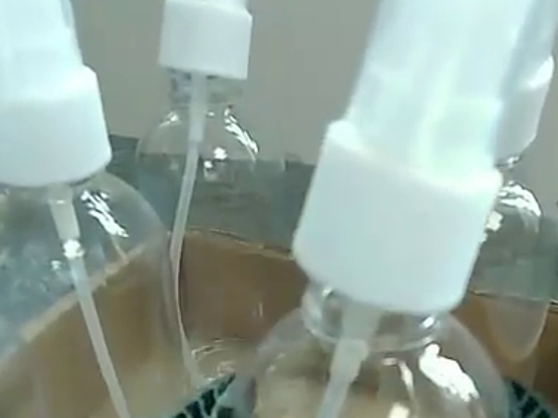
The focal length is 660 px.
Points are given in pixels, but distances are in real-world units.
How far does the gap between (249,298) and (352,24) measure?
19.1cm

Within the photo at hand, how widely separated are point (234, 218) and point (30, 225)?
0.065 m

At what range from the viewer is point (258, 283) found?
213mm

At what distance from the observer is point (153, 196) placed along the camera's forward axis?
0.187 metres

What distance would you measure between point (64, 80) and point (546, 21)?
0.086 meters

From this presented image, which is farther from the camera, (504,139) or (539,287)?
(539,287)

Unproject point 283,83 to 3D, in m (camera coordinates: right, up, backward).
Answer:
(0.003, 0.070, -0.380)

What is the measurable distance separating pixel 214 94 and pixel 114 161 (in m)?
0.241

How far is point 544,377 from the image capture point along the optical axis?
7.75 inches

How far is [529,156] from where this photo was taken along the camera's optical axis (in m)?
0.341

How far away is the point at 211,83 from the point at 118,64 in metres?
0.266

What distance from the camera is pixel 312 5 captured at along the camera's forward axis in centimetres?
35.4

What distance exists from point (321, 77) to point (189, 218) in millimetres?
208

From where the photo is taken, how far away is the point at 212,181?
0.179 m

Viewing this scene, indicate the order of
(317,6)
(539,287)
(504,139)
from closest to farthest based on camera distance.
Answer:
(504,139) → (539,287) → (317,6)

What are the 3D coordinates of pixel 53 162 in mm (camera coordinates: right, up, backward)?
(-40, 8, -125)

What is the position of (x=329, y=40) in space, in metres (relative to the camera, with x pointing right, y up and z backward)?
(0.027, 0.089, -0.358)

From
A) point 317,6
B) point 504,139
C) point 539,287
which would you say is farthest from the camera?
point 317,6

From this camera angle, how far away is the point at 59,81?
0.121 meters

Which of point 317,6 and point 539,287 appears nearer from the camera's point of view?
point 539,287

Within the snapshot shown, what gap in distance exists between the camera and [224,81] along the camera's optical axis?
170mm

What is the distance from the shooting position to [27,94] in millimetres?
119
